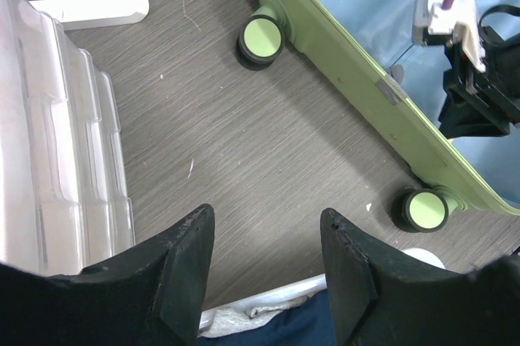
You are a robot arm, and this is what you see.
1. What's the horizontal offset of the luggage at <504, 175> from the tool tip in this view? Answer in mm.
right 307
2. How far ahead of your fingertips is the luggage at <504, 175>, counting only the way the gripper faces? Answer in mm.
177
